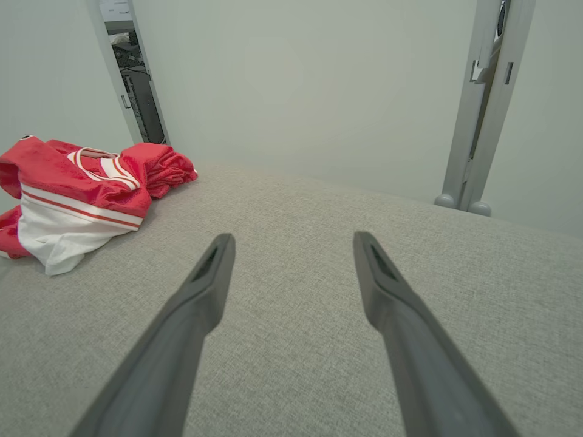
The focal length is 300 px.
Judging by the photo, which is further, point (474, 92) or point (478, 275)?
point (474, 92)

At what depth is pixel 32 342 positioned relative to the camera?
0.781 ft

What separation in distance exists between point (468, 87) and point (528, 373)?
521 millimetres

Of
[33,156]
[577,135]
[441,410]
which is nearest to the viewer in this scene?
[441,410]

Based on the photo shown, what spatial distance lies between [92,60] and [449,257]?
2.931 ft

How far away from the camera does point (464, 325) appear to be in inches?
8.32

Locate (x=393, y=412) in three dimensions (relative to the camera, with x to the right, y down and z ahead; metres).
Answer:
(0.058, 0.110, 0.169)

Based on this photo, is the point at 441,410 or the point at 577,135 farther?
the point at 577,135

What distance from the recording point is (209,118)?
3.148 ft

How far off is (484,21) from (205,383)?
642 millimetres

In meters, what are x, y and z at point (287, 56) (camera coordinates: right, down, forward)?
(-0.009, -0.385, 0.708)

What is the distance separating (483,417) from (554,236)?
347mm

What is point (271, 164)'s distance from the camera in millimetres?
896

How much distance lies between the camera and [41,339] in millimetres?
239

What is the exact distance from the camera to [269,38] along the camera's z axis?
712 mm

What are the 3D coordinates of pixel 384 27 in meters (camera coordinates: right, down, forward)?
(0.177, -0.366, 0.569)

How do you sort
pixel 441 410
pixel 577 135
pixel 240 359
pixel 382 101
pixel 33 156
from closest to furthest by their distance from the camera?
pixel 441 410, pixel 240 359, pixel 33 156, pixel 577 135, pixel 382 101

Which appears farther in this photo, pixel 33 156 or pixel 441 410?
pixel 33 156

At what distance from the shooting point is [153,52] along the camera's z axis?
0.959 meters

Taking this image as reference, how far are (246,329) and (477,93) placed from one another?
1.883 feet

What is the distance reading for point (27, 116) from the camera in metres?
0.650

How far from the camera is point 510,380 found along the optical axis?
0.177 meters

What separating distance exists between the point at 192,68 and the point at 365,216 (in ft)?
2.655
